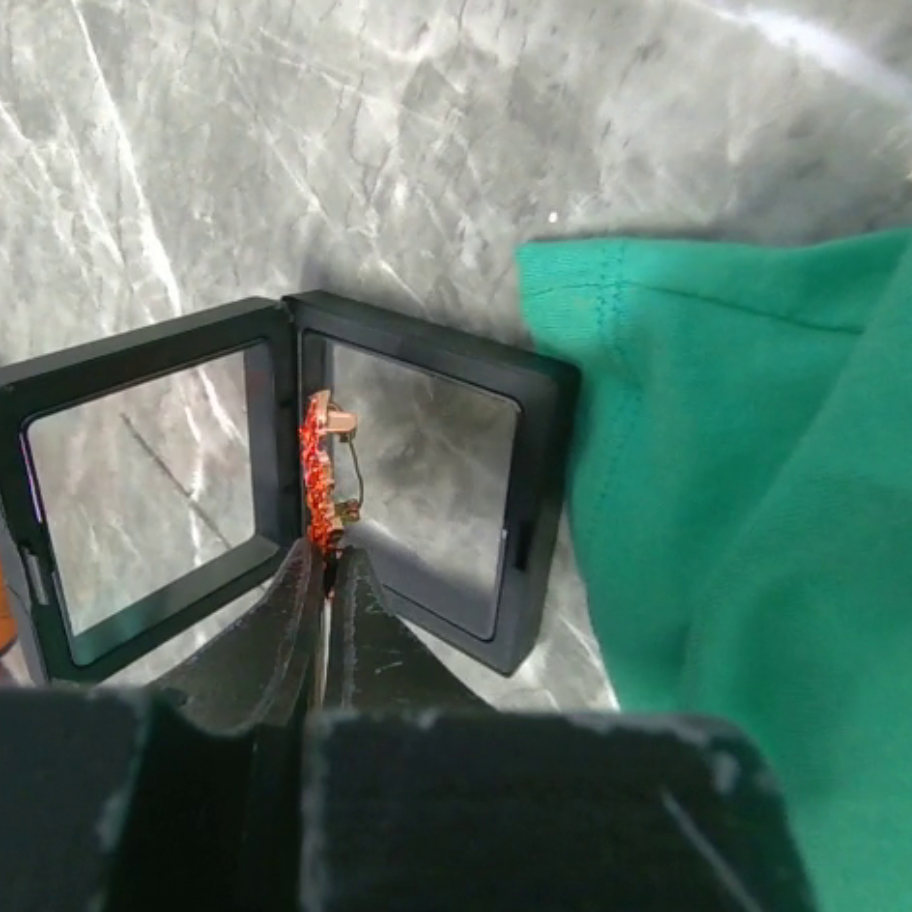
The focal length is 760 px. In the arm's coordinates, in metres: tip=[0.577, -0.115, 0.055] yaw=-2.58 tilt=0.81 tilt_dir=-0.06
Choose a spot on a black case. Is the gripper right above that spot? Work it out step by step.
Black case: pixel (285, 337)
Where the gripper would land: (441, 499)
Gap right in the picture ≈ -0.034 m
Gap up in the picture ≈ 0.034 m
Picture right, in the arm's axes = (cos(yaw), sin(yaw)) = (cos(-2.58), sin(-2.58)) = (-0.846, -0.533)
Picture up, in the arm's axes = (-sin(yaw), cos(yaw)) = (0.533, -0.846)
Move = gap right × picture right + gap up × picture up = -0.034 × (-0.846, -0.533) + 0.034 × (0.533, -0.846) = (0.047, -0.011) m
Goal = tip + move = (0.577, -0.115) + (0.047, -0.011) = (0.624, -0.126) m
Distance to move = √(0.047² + (-0.011)²) = 0.048 m
Lined up (within 0.02 m)? 0.048 ≥ 0.02, so no
